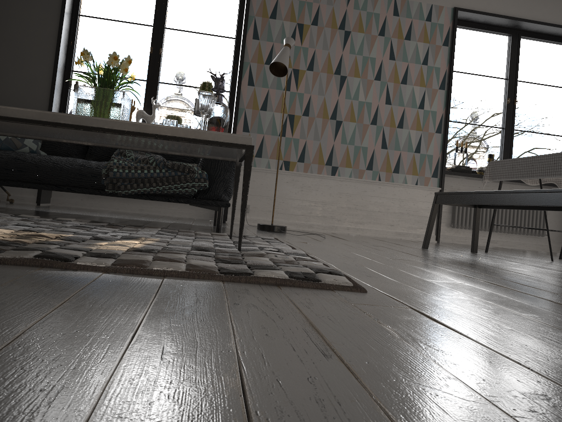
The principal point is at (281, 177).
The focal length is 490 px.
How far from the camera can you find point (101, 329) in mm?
774

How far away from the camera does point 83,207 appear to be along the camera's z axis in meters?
4.99

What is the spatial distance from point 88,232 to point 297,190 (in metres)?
3.09

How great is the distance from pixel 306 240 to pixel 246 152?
1.61 m

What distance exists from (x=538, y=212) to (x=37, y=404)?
20.2ft

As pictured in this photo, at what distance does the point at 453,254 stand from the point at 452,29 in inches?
116

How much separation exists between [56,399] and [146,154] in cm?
314

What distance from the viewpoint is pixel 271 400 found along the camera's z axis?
559 millimetres

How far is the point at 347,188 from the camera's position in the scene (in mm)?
5161

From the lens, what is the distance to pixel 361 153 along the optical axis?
521 centimetres

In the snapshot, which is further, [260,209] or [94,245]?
[260,209]

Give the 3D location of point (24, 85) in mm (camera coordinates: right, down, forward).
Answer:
(-2491, -890, 4715)

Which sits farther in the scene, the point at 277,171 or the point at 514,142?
the point at 514,142

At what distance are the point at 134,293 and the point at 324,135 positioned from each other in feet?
13.8

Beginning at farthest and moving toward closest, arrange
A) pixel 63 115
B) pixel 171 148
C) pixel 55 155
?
pixel 55 155, pixel 171 148, pixel 63 115

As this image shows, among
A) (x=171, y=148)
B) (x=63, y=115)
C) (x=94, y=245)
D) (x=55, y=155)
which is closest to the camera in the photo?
(x=94, y=245)

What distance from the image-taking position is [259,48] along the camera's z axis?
5087 mm

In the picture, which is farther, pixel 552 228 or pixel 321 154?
pixel 552 228

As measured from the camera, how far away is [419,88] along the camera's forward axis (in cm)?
534

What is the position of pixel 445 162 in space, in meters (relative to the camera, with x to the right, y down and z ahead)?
(1.80, -0.16, 5.31)

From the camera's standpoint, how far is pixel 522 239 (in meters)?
5.76

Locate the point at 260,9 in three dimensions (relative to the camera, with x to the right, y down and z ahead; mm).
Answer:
(-216, -1766, 5105)

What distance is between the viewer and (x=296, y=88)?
5.13m
